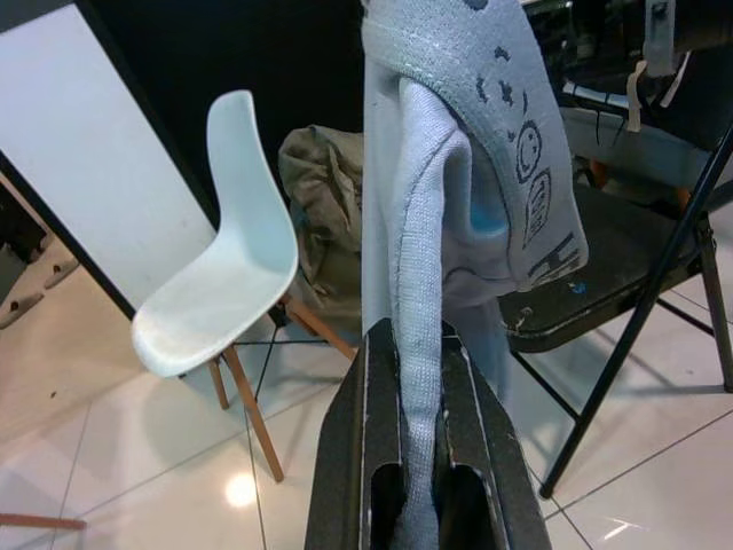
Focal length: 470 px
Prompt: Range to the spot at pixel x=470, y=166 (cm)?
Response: 9.6cm

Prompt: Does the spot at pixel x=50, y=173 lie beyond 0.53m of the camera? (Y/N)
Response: Y

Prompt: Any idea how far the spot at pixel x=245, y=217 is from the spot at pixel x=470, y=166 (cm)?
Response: 100.1cm

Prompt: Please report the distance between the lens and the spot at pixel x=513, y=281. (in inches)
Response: 5.8in

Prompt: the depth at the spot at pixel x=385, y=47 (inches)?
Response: 3.9in

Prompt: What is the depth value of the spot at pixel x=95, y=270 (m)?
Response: 1.187m

